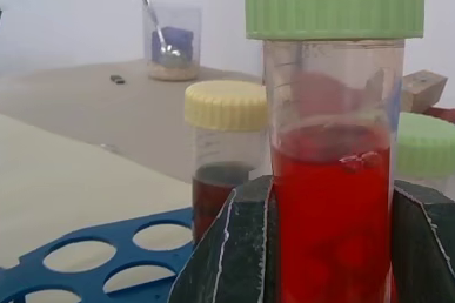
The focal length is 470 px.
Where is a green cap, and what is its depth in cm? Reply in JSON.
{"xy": [319, 1], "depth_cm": 7.4}
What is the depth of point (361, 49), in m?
0.08
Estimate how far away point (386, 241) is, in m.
0.09
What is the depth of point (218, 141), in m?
0.17
